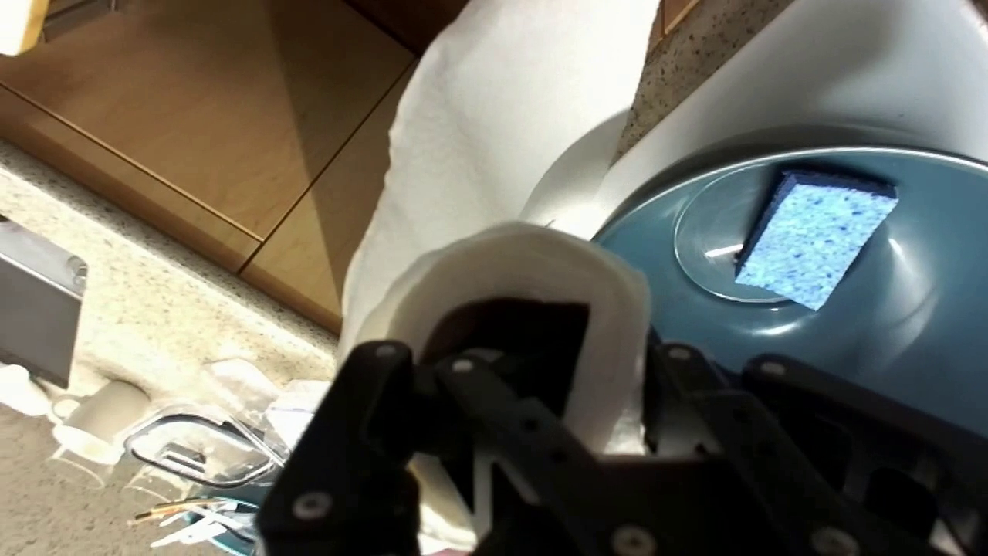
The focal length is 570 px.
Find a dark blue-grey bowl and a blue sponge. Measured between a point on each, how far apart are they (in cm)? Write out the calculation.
Dark blue-grey bowl: at (893, 334), depth ≈ 40.8 cm
Blue sponge: at (821, 218), depth ≈ 38.0 cm
Gap in the image plane ≈ 10.5 cm
Depth gap = 40.8 - 38.0 = 2.8 cm
Total distance = √(gap in the image plane² + depth gap²) = √(10.5² + 2.8²) = 10.9 cm
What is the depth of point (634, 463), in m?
0.097
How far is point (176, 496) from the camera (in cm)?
92.9
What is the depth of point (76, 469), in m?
0.979
